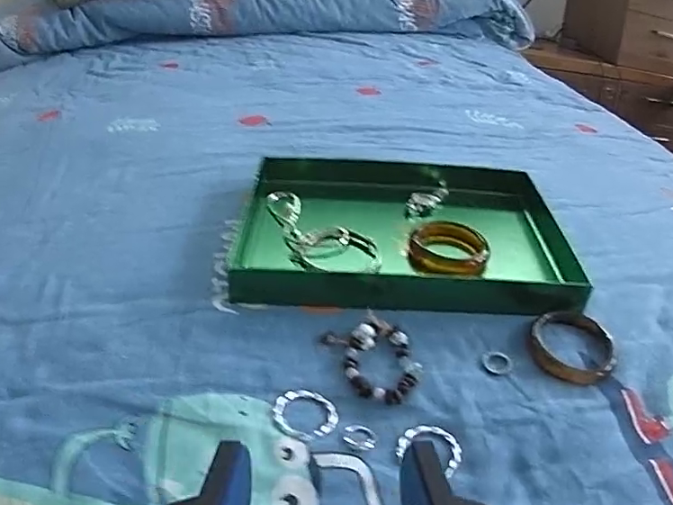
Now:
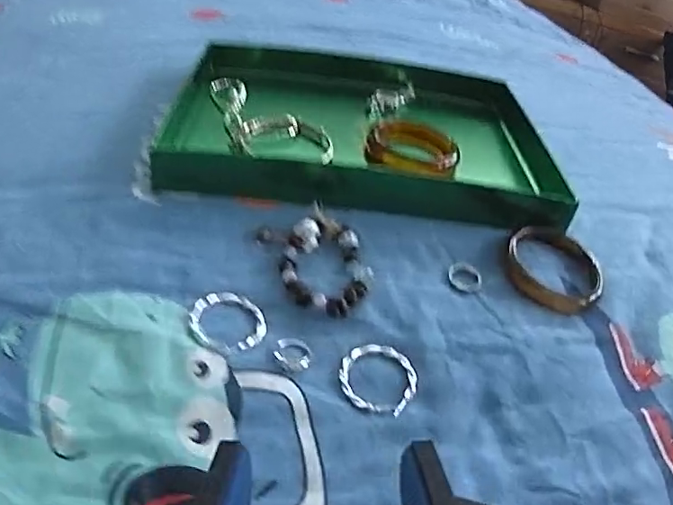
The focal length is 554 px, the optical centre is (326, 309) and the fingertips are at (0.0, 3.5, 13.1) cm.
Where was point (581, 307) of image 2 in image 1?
[598, 378]
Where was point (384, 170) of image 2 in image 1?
[425, 274]
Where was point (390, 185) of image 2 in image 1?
[431, 288]
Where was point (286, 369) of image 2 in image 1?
[355, 450]
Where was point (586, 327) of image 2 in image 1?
[601, 395]
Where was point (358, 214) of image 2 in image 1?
[406, 314]
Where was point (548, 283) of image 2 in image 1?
[568, 360]
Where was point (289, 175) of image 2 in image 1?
[345, 284]
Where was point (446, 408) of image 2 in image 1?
[485, 473]
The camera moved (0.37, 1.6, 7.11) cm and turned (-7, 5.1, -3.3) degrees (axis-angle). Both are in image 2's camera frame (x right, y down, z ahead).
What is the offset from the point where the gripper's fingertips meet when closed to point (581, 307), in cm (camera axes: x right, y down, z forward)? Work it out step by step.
In image 1: (598, 378)
Lens distortion: too large to triangulate
Depth by eye ≈ 32.7 cm
Right of the camera ≈ 16.3 cm
Down from the camera ≈ -0.2 cm
Offset = (right, down, depth) − fingertips = (16.3, -0.2, 32.7) − (0.0, 3.5, 13.1) = (16.3, -3.7, 19.6) cm
If I closed now, would that point be between the fingertips? no
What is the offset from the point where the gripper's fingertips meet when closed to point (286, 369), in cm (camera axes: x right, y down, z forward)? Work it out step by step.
In image 1: (355, 450)
Lens distortion: too large to triangulate
Depth by eye ≈ 27.9 cm
Right of the camera = (x − centre x) × depth ÷ focal length = (286 − 326) × 27.9 ÷ 554 = -2.0 cm
Down from the camera = (y − centre y) × depth ÷ focal length = (369 − 309) × 27.9 ÷ 554 = 3.0 cm
Offset = (right, down, depth) − fingertips = (-2.0, 3.0, 27.9) − (0.0, 3.5, 13.1) = (-2.0, -0.5, 14.8) cm
If I closed now, would that point be between the fingertips? no
